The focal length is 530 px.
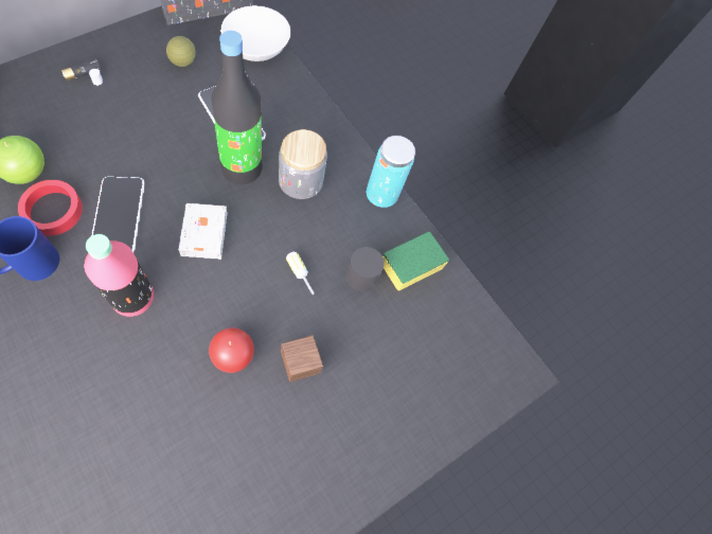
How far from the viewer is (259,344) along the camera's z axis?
837 millimetres

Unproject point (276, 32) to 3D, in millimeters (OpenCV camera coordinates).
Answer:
(-169, -495, 1098)

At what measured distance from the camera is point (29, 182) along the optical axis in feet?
2.921

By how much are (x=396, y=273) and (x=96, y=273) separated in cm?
46.4

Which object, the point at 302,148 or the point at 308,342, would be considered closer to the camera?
the point at 308,342

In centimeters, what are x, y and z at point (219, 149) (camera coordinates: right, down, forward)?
(-23.4, -20.1, 88.6)

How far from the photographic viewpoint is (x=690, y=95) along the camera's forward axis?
7.764ft

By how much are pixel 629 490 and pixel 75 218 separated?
1679 millimetres

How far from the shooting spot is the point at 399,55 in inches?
87.94

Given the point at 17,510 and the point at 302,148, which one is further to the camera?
the point at 302,148

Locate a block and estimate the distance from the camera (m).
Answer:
[301,358], 0.787 m

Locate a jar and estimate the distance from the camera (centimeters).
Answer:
(390, 171), 86.9 centimeters

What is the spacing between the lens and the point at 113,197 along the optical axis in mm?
895

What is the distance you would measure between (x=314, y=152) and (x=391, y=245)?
0.706 ft

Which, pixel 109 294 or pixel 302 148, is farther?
pixel 302 148

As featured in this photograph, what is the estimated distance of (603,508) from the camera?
5.263 ft

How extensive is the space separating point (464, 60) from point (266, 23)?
138.5 centimetres

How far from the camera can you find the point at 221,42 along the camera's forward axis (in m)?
0.692

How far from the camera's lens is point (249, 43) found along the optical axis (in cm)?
109.0
